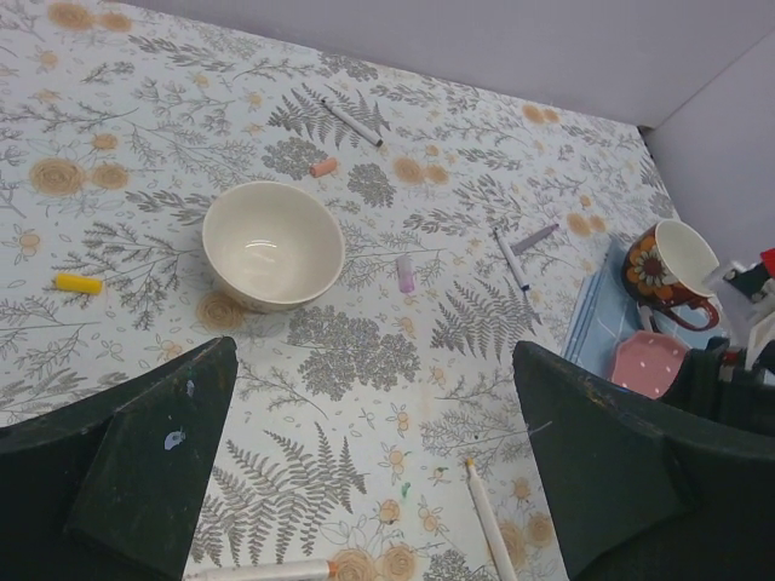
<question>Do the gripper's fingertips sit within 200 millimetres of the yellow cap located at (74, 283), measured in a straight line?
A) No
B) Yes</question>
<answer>A)</answer>
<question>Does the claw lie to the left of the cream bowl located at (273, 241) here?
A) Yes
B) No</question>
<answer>B)</answer>
